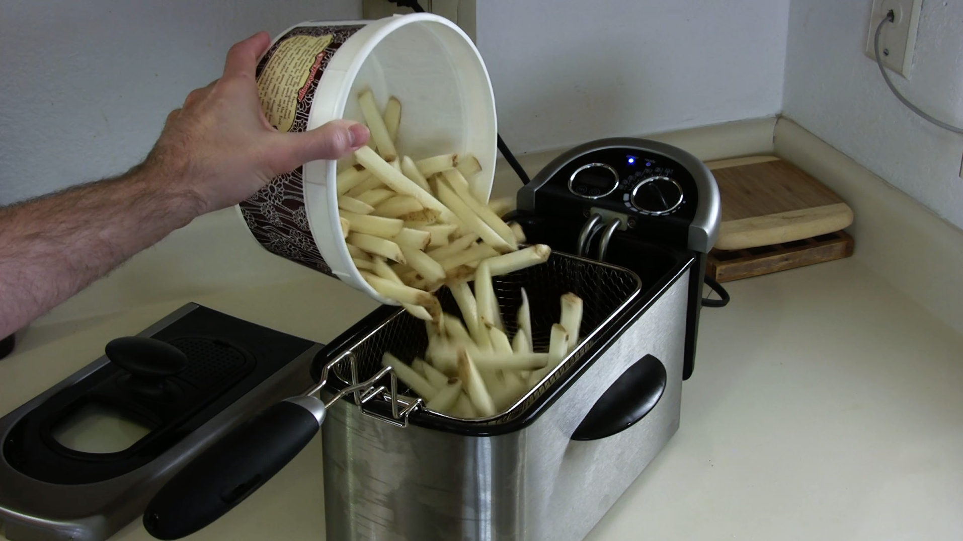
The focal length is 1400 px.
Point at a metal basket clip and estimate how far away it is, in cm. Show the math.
Pixel: (374, 391)
Opposite edges: (325, 364), (410, 413)
Span in the image = √((410 − 325)² + (413 − 364)²) = 98 px
True span ≈ 6.3 cm
Distance = focal length × true span / span in the image = 1400 × 6.3 / 98 = 90.0 cm
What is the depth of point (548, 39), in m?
1.39
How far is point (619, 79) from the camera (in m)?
1.45
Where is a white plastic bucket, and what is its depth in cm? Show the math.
Pixel: (333, 88)
Opposite edges: (255, 239), (455, 25)
Span in the image = √((455 − 255)² + (239 − 25)²) = 293 px
True span ≈ 20.7 cm
Distance = focal length × true span / span in the image = 1400 × 20.7 / 293 = 98.9 cm
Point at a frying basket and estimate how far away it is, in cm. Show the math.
Pixel: (507, 290)
Opposite edges: (328, 388), (640, 281)
Span in the image = √((640 − 328)² + (388 − 281)²) = 330 px
True span ≈ 25.9 cm
Distance = focal length × true span / span in the image = 1400 × 25.9 / 330 = 109.9 cm
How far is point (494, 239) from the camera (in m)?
1.04
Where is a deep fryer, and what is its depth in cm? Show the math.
Pixel: (553, 428)
Opposite edges: (156, 535), (718, 220)
Span in the image = √((718 − 156)² + (535 − 220)²) = 644 px
True span ≈ 45.1 cm
Distance = focal length × true span / span in the image = 1400 × 45.1 / 644 = 98.0 cm
